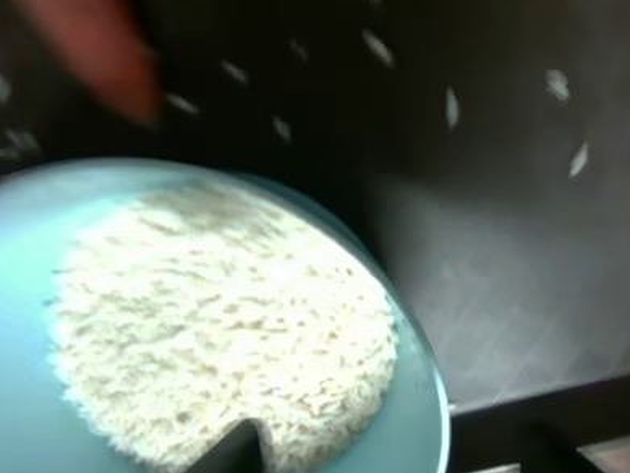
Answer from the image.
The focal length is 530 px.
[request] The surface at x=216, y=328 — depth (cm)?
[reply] The depth is 14.8 cm.
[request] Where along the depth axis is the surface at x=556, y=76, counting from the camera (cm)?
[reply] Close to 12.4 cm.
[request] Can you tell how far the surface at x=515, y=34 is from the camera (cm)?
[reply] Depth: 12.3 cm.
